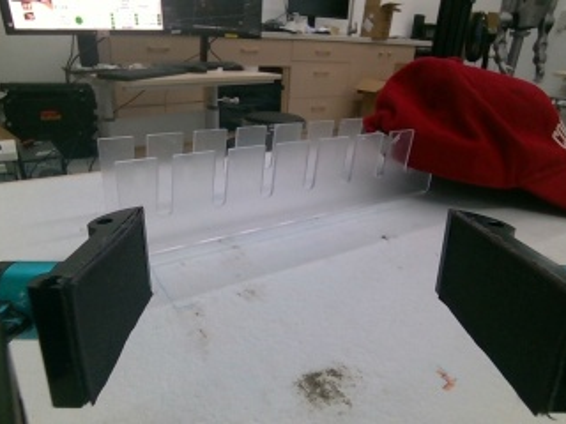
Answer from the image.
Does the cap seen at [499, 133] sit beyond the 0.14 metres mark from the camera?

Yes.

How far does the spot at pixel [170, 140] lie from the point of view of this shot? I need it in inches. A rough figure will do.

11 inches.

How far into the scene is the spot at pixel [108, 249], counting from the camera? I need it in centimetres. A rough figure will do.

7 centimetres.

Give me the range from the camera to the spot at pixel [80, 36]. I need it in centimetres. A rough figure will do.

153 centimetres.

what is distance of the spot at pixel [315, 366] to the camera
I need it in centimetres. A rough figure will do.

17 centimetres.

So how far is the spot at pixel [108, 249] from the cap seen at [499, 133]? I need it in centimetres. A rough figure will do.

36 centimetres.

